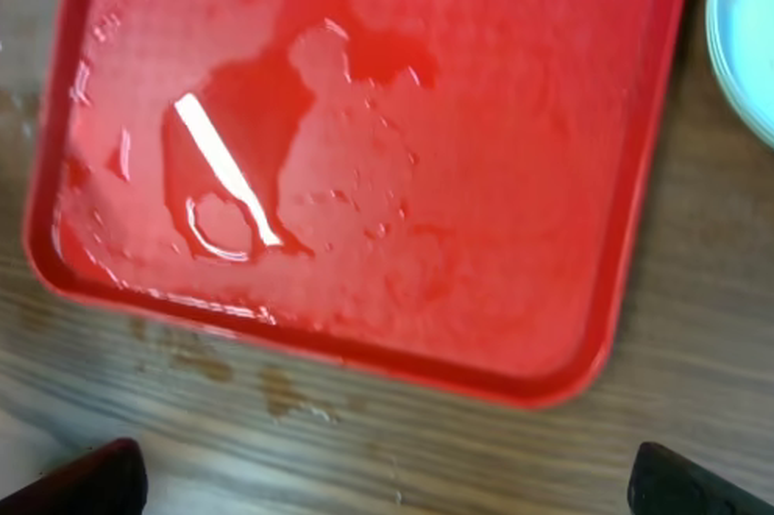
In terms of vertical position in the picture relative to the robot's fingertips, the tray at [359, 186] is further up.
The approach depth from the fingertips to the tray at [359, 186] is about 25.0 cm.
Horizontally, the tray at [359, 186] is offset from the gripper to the left.
